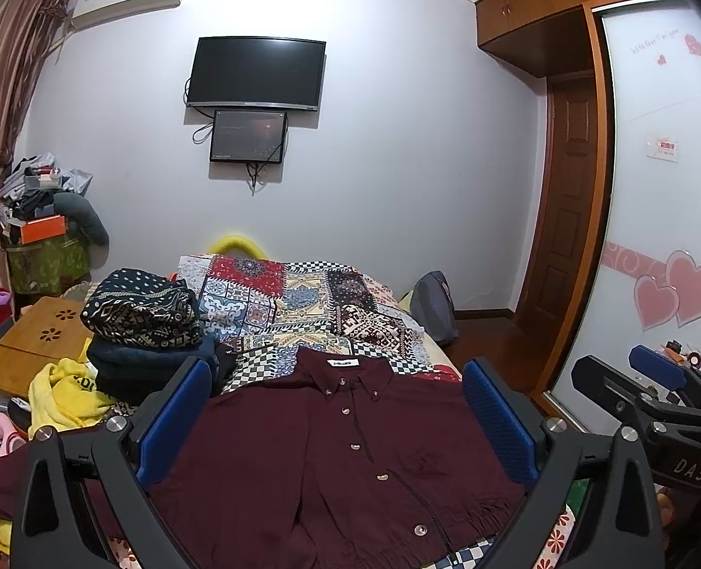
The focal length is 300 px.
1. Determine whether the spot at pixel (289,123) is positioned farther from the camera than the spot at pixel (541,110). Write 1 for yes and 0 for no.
0
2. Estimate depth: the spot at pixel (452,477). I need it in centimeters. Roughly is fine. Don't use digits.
twenty-nine centimetres
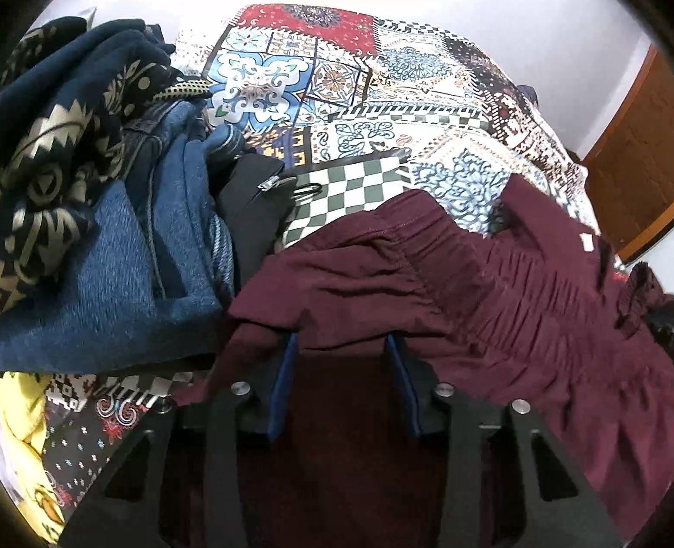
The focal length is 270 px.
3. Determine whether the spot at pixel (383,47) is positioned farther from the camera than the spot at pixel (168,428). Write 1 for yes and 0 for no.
1
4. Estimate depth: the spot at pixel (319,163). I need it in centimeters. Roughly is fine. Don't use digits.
twenty centimetres
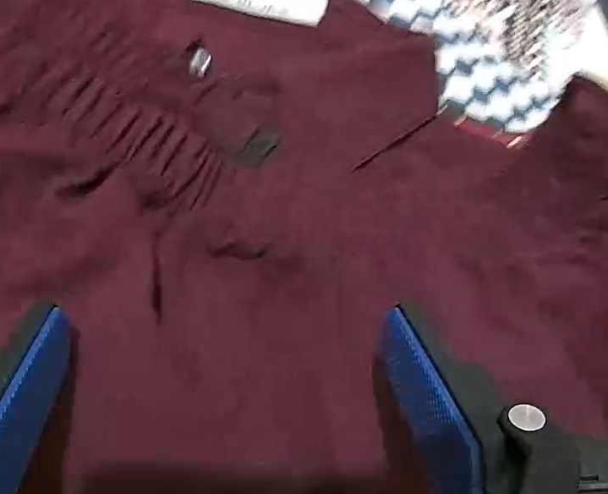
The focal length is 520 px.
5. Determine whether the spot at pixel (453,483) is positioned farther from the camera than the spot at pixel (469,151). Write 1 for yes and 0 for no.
0
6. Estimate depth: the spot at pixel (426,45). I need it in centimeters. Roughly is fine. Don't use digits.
twenty-six centimetres
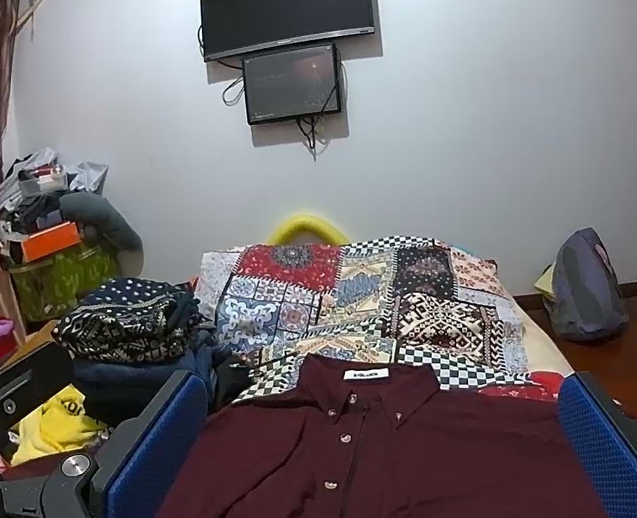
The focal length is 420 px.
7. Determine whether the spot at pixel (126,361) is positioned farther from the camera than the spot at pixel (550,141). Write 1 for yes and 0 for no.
0
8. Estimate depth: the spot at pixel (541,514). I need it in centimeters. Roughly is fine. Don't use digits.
thirty centimetres
